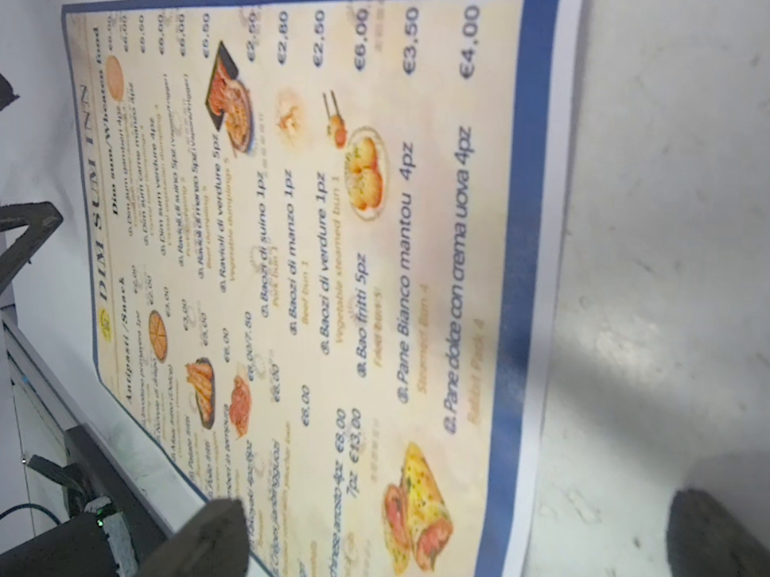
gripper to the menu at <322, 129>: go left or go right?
left
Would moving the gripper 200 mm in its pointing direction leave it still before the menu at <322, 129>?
No.
